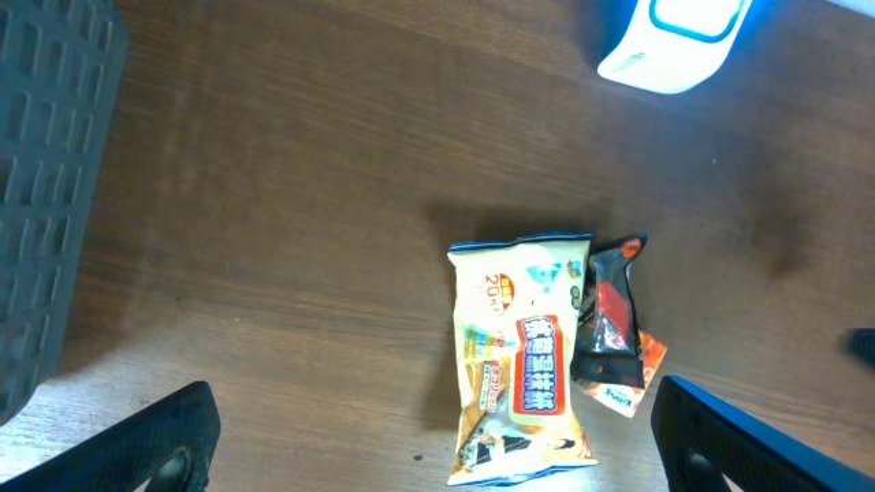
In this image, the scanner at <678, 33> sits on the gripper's right.
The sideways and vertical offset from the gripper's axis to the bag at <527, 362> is 7.5 cm to the right and 18.2 cm down.
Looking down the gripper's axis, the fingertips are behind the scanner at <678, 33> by 31.4 cm.
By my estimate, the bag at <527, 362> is 37.8 cm from the camera.
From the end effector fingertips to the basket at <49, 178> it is 33.9 cm.
